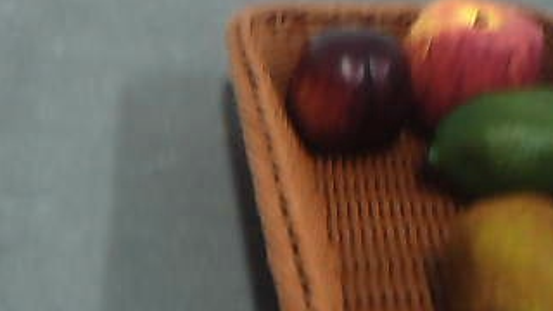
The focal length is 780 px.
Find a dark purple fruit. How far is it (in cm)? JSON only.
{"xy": [349, 87], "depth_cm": 37.3}
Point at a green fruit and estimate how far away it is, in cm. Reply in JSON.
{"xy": [522, 139], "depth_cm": 34.2}
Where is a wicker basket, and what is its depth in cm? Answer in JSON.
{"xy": [291, 213], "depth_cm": 27.0}
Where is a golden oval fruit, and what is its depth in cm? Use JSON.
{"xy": [533, 285], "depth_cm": 26.1}
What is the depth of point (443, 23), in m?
0.392
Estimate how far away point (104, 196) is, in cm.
37.8
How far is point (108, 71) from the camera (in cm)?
49.2
